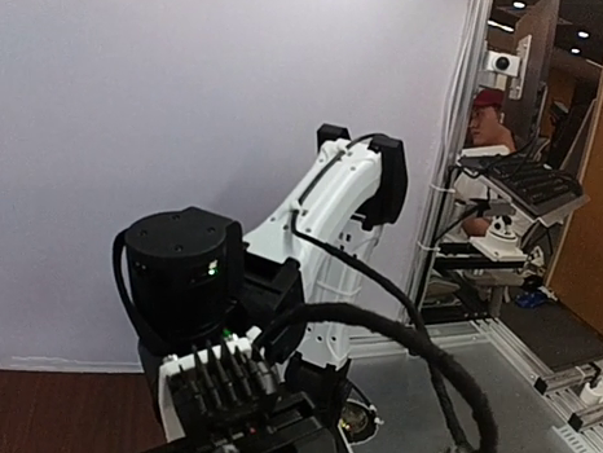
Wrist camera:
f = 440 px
Distance of point 142,99 from the lens? Answer in a sentence. Point 142,99 appears at a camera distance of 589 mm.
Find the real distance, not the image one, between point 562,162 and point 161,7. Answer in a sentence. From point 562,162 to point 161,7 it is 3202 mm.
Estimate how far from the lens point 562,162 is. Answer in a sentence. Point 562,162 is at a depth of 2882 mm.
I'd like the distance from the camera to point 161,7. Answer in a sentence. The z-distance from the camera to point 161,7 is 546 mm.
Estimate how far from the lens point 57,267 is. Answer in a sentence. The depth of point 57,267 is 643 mm.
Tell me the distance from the viewpoint to point 597,122. Answer in a sentence. In this image, the depth of point 597,122 is roughly 2365 mm.
What is the Euclidean distance between point 597,122 and point 445,193? Answer in a sentence. Point 445,193 lies at a distance from point 597,122 of about 2436 mm.
